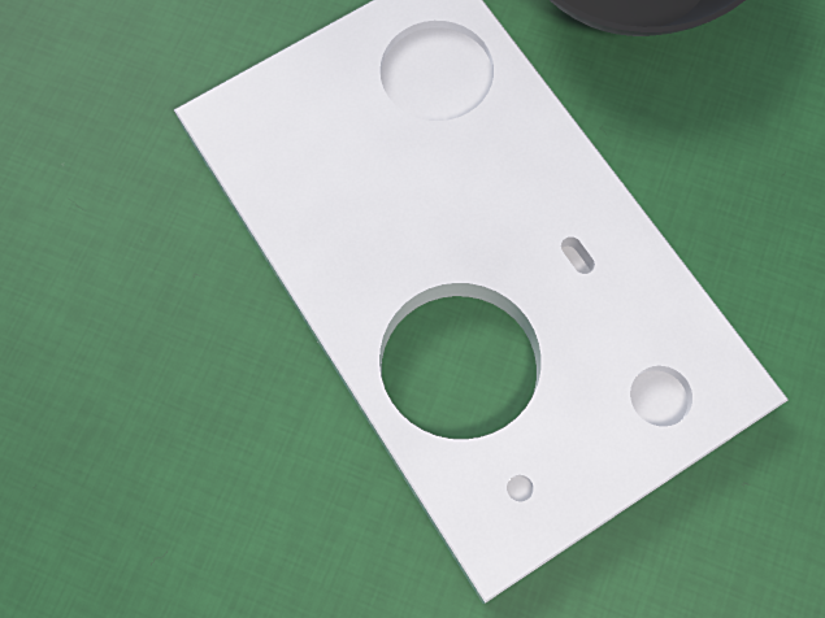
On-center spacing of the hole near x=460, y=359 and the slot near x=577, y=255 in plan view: 1.7 in
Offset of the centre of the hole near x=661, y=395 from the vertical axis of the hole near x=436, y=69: 4.5 in
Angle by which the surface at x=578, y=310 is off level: 0 deg
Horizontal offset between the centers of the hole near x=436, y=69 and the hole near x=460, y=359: 3.5 in
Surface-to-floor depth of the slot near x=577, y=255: 0.3 in
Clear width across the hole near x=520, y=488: 0.3 in
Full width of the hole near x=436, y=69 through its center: 1.3 in
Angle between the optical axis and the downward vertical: 18 deg
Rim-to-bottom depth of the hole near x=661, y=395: 0.2 in
